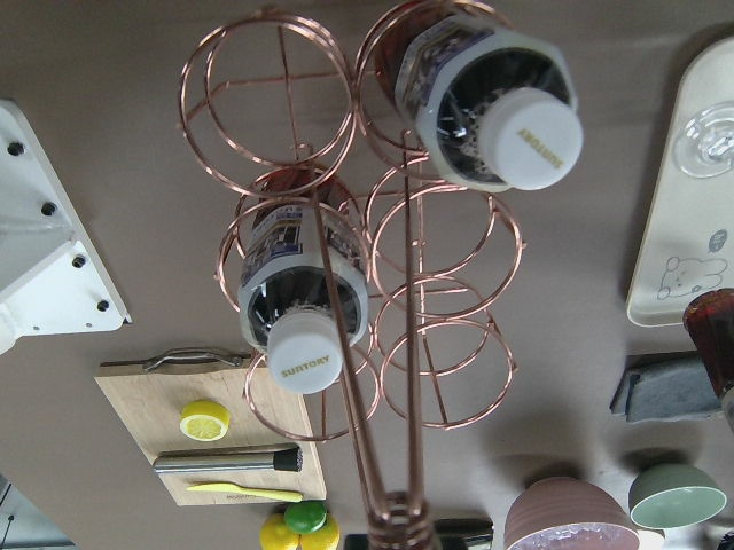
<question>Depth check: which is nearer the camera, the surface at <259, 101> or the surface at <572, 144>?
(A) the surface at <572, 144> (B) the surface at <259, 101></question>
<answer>A</answer>
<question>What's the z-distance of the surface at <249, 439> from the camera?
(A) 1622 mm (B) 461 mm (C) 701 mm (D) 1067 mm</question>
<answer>C</answer>
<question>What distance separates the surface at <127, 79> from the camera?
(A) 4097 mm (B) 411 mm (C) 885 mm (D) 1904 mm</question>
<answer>B</answer>
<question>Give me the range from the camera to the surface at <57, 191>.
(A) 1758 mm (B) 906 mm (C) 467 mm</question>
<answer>C</answer>
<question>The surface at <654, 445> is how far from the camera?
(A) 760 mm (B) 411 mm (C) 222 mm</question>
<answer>A</answer>
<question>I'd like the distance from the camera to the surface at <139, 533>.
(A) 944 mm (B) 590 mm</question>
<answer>A</answer>
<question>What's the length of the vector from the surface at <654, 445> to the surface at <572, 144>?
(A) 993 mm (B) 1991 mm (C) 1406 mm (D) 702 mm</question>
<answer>D</answer>
